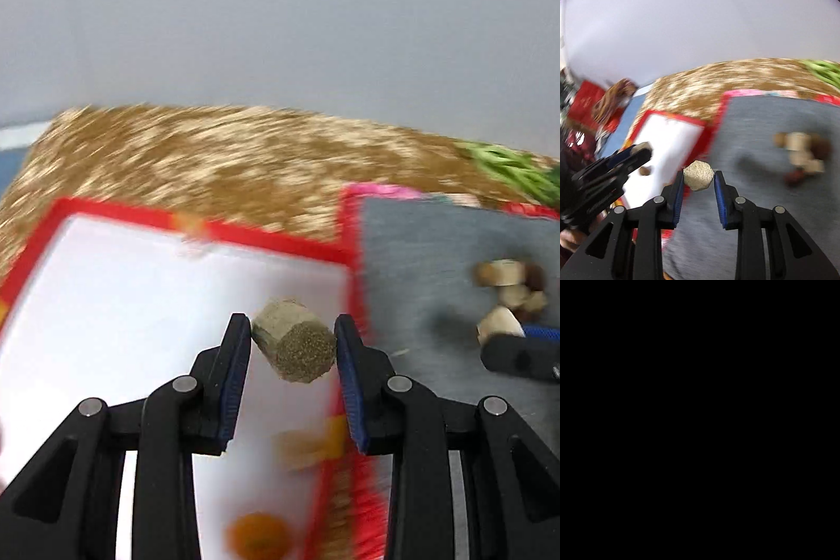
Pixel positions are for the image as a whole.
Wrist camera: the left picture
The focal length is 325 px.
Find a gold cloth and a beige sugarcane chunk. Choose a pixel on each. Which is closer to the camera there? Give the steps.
Gold cloth: at (202, 157), depth ≈ 31.1 cm
Beige sugarcane chunk: at (294, 339), depth ≈ 11.3 cm
Depths: 11.3 < 31.1
Answer: beige sugarcane chunk
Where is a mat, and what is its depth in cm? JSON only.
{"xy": [454, 252], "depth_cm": 25.8}
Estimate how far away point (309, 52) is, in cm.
31.3
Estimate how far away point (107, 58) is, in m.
0.313
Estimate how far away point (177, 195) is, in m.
0.283
